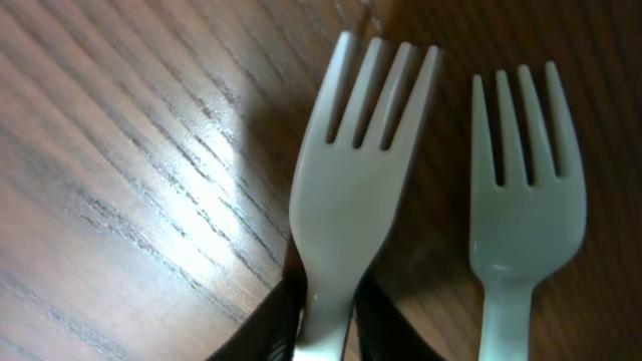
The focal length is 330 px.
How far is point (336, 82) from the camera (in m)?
0.069
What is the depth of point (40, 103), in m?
0.073
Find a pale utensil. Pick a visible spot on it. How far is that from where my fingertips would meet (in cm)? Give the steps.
Where the fingertips would meet: pixel (320, 296), depth ≈ 9.5 cm
Pale utensil: pixel (527, 217), depth ≈ 7.3 cm
Ahead = object depth − fingertip depth = 7.3 − 9.5 = -2.2 cm
Right of the fingertips ≈ 4.7 cm
Down from the fingertips ≈ -2.6 cm
Straight-line distance = √(ahead² + right² + down²) = √((-2.2)² + 4.7² + (-2.6)²) = 5.8 cm
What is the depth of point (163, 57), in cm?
6.9
